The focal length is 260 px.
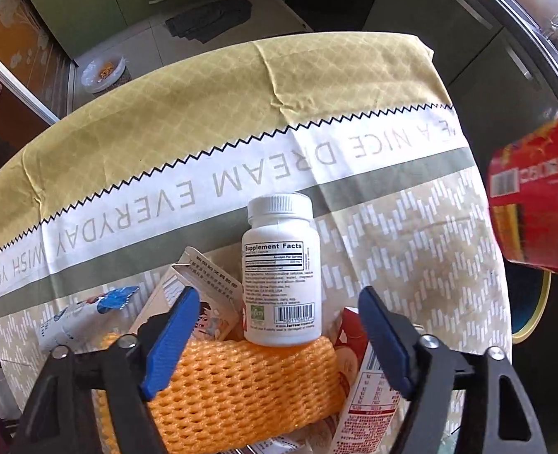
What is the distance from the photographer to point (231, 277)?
15.8 centimetres

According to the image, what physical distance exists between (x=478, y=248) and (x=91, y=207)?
1.143 ft

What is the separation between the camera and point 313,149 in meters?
0.188

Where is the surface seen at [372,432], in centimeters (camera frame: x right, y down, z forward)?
(5.6, 12.2, 10.8)

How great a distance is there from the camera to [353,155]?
0.190m

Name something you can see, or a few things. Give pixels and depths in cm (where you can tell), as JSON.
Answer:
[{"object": "orange foam net", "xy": [236, 394]}, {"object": "white supplement bottle", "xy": [280, 269], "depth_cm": 12.9}]

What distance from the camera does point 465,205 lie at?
19.5cm

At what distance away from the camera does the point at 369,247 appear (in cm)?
18.0

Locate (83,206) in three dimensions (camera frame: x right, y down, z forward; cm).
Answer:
(-16.3, -1.7, 16.7)

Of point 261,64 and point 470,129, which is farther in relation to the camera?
point 470,129

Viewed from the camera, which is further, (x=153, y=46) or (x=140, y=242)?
(x=153, y=46)

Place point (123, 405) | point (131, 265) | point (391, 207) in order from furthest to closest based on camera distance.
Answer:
point (391, 207)
point (131, 265)
point (123, 405)

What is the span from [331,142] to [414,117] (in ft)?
0.318

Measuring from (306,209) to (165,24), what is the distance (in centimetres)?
164.8

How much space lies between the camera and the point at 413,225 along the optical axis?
7.32 inches

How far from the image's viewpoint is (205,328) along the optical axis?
14.8 centimetres

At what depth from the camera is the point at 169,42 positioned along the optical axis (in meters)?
1.019

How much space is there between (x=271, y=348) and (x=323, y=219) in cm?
9.6
